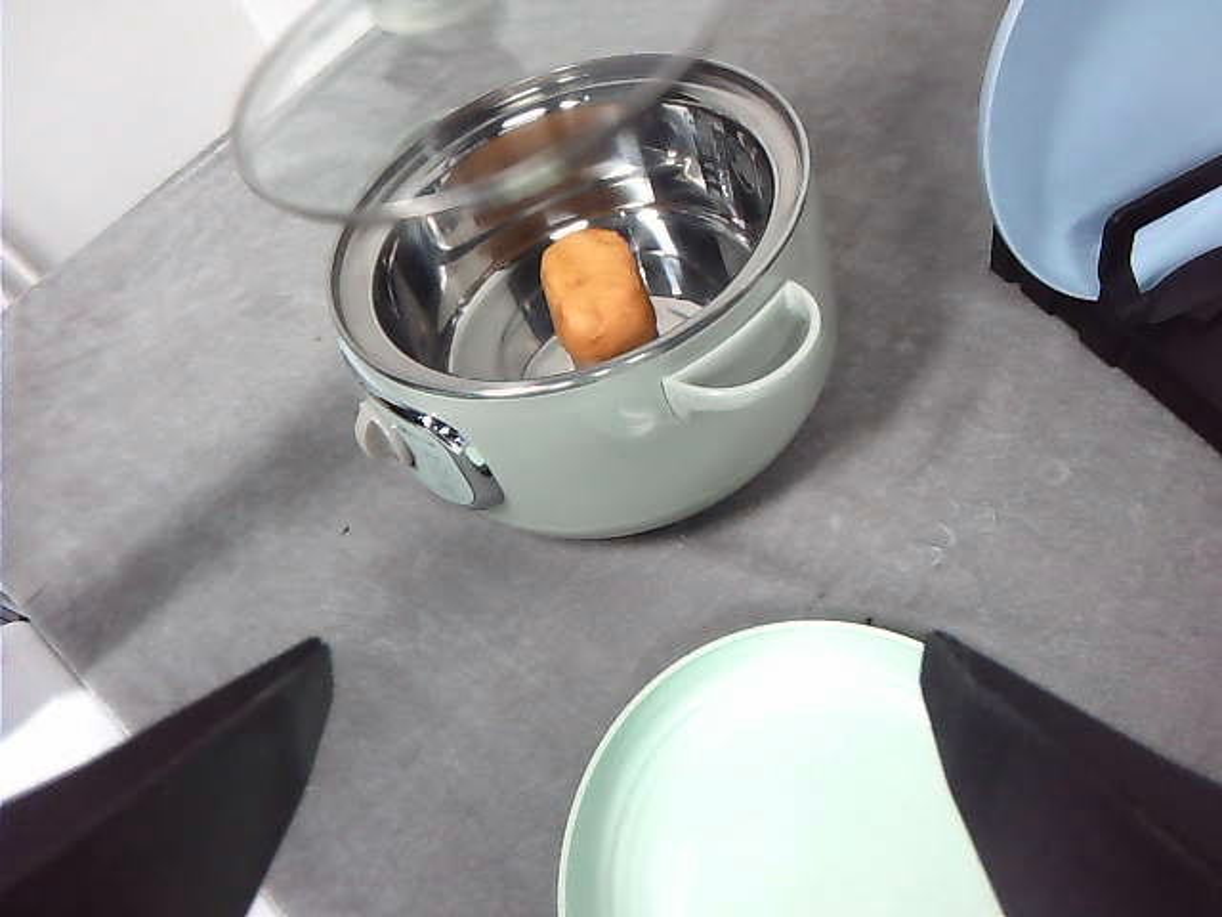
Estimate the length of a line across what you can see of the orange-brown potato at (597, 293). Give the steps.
Real span ≈ 4.8 cm
Edge pixels: (550, 311), (640, 278)
Span in pixels = √((640 - 550)² + (311 - 278)²) = 96 px
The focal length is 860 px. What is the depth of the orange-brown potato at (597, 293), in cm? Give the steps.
Distance = focal length × real span / span in pixels = 860 × 4.8 / 96 = 43.0 cm
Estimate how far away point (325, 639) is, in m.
0.47
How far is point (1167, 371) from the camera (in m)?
0.41
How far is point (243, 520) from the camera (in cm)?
53.4
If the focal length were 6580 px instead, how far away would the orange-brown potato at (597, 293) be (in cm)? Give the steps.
Distance = focal length × real span / span in pixels = 6580 × 4.8 / 96 = 329.0 cm
